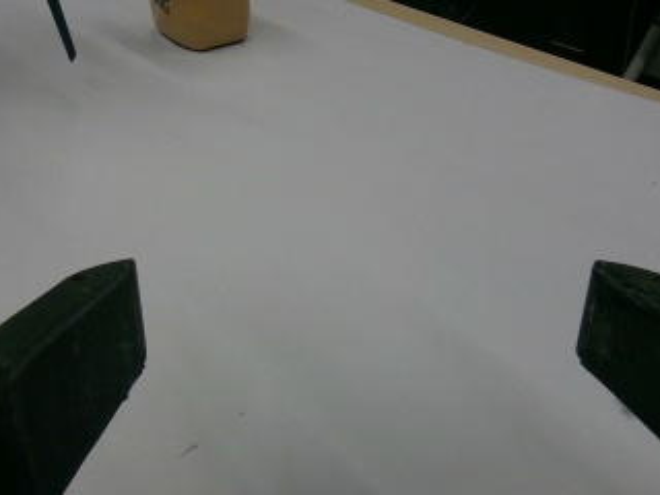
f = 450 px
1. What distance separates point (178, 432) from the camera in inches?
5.5 in
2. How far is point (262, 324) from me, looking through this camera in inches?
6.7 in
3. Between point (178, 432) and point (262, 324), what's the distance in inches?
1.9 in
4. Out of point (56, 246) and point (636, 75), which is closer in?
point (56, 246)
